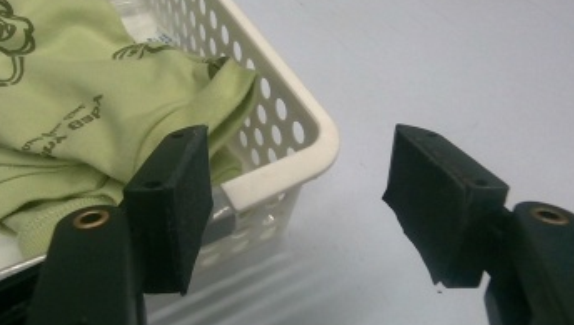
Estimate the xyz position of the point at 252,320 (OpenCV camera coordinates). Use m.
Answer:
(-0.015, 0.070, 0.156)

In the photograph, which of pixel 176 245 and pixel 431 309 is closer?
pixel 176 245

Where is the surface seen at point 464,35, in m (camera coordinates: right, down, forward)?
(0.159, -0.113, 0.329)

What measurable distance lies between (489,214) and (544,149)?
8.65 inches

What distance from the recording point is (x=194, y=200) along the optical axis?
3.46 inches

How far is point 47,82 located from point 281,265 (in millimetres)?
142

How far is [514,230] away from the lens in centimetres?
7.2

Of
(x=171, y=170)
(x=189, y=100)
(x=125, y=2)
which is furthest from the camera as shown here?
(x=125, y=2)

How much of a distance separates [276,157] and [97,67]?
0.317 ft

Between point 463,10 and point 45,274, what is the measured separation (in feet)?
1.319

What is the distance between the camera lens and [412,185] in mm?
97

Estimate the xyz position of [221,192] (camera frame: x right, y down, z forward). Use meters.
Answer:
(-0.019, 0.009, 0.103)

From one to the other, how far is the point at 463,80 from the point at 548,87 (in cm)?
7.4

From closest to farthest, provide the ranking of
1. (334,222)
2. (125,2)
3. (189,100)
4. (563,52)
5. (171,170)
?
(171,170) → (189,100) → (334,222) → (125,2) → (563,52)

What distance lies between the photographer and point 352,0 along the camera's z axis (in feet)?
1.125

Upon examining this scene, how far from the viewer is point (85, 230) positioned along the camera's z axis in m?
0.070

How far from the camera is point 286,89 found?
14.1 centimetres

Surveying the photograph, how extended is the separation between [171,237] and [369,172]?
6.26 inches

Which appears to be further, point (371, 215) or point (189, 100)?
point (371, 215)

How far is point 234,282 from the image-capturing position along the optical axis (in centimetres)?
16.5

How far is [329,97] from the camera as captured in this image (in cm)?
25.4

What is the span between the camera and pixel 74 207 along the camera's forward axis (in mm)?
146

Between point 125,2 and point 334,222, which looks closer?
point 334,222
